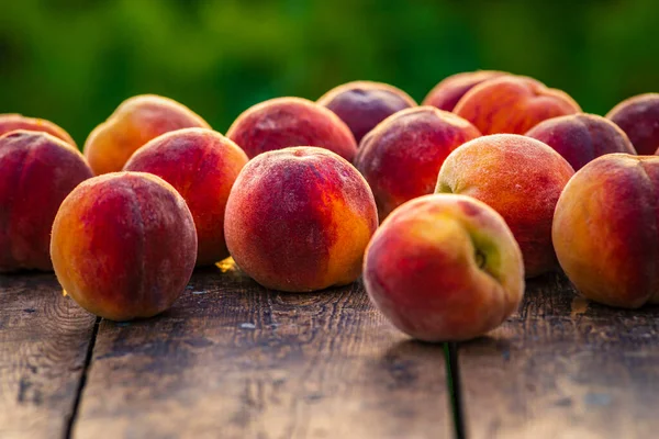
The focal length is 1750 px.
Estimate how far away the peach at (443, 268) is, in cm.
76.0
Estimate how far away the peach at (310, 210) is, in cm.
85.8
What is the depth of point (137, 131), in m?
1.02
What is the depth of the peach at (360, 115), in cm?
107.2
